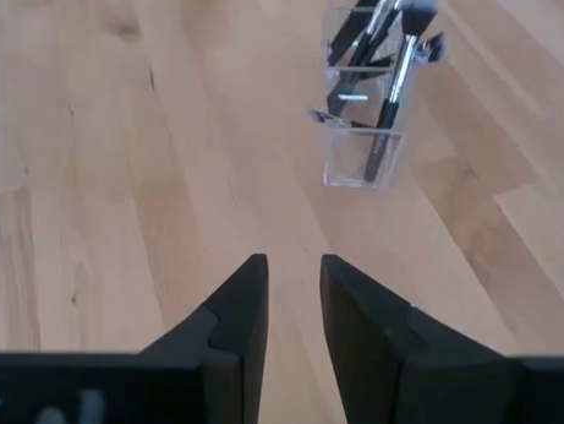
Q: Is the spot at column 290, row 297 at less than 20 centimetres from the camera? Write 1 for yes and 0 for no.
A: 0
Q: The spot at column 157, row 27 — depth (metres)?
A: 0.460 metres
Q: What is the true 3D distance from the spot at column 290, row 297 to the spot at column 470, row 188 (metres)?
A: 0.170 metres
